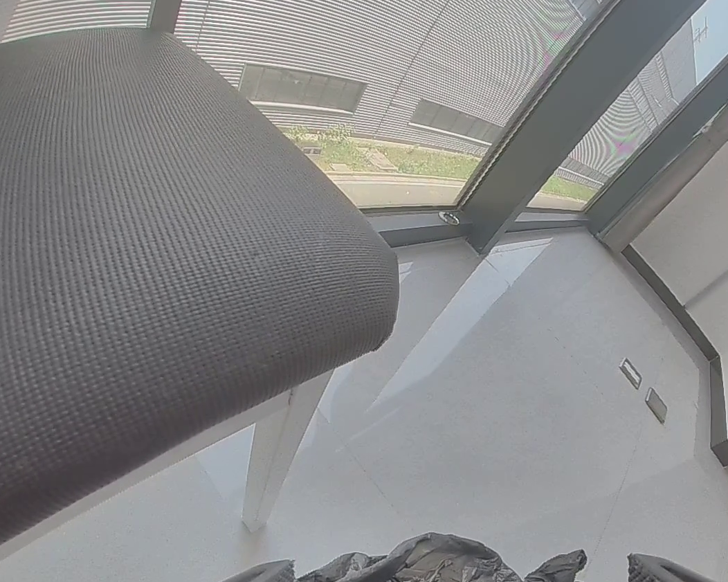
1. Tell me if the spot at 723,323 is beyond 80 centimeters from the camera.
Yes.
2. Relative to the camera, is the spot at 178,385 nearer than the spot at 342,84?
Yes.
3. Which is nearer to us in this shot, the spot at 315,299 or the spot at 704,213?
The spot at 315,299.
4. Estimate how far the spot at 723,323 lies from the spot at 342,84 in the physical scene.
279.1 centimeters.
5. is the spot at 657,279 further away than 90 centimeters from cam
Yes.
